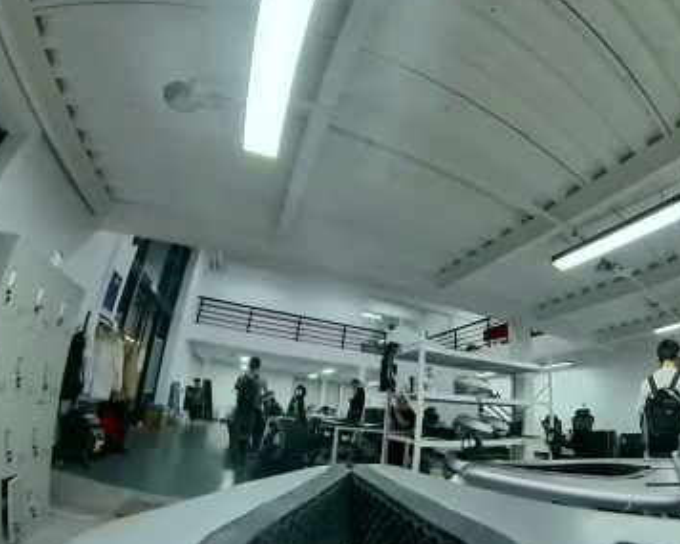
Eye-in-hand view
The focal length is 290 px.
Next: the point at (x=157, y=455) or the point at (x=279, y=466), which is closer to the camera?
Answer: The point at (x=279, y=466)
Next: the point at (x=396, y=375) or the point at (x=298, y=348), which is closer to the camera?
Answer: The point at (x=396, y=375)
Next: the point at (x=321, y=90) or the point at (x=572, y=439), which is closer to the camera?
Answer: The point at (x=321, y=90)
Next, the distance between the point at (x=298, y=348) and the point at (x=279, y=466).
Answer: About 441 cm
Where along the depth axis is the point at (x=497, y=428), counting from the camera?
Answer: About 251 cm
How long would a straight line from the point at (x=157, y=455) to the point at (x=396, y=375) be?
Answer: About 307 cm
